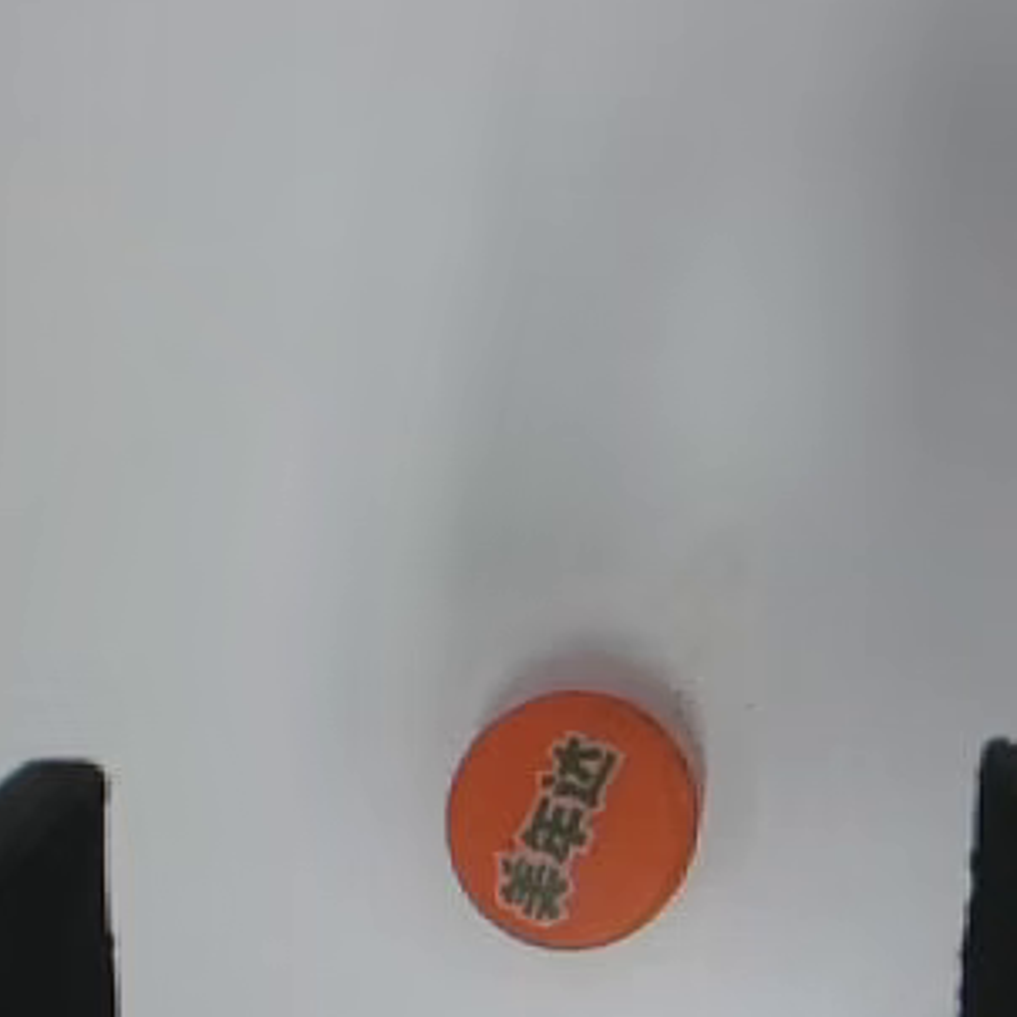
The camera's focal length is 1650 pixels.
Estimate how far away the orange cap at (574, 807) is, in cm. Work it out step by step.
Actual size ~ 2.9 cm
Opposite edges: (574, 692), (574, 947)
Apparent size = 947 - 692 = 255 px
Depth = focal length * actual size / apparent size = 1650 * 2.9 / 255 = 18.8 cm
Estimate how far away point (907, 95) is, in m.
0.196
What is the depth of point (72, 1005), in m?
0.110
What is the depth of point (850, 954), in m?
0.198
